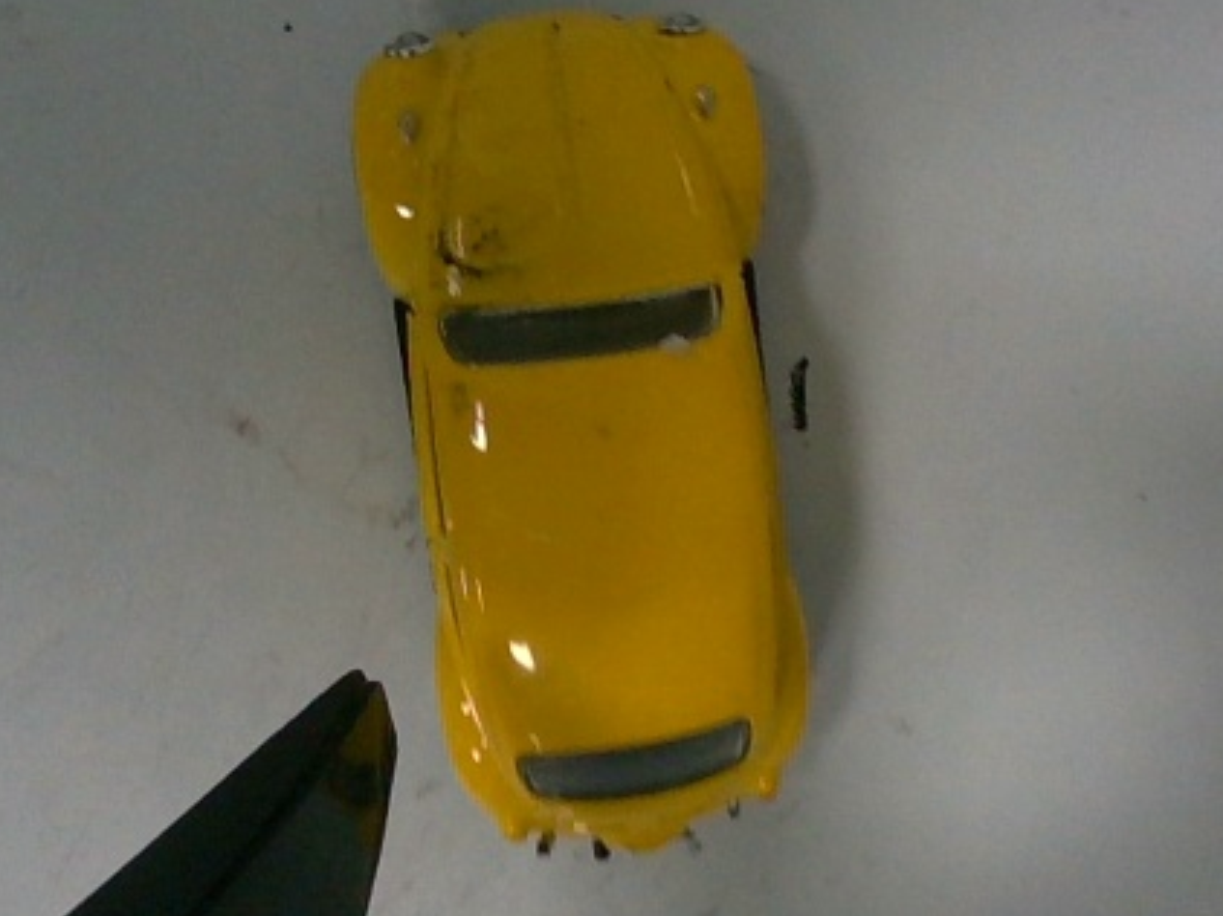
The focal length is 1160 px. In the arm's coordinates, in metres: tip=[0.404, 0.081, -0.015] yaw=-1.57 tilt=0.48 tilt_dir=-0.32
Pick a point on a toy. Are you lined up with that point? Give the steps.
Toy: at (583, 424)
Where the gripper would land: (747, 613)
Error right in the image ≈ -0.018 m
Error up in the image ≈ 0.020 m
Image right, in the arm's axes = (cos(yaw), sin(yaw)) = (cos(-1.57), sin(-1.57)) = (0.001, -1.000)
Image up, in the arm's axes = (-sin(yaw), cos(yaw)) = (1.000, 0.001)
Move = error right × image right + error up × image up = -0.018 × (0.001, -1.000) + 0.020 × (1.000, 0.001) = (0.020, 0.018) m
Goal = tip + move = (0.404, 0.081) + (0.020, 0.018) = (0.424, 0.099) m
Distance to move = √(0.020² + 0.018²) = 0.027 m
Lined up (within 0.02 m)? 0.027 ≥ 0.02, so no
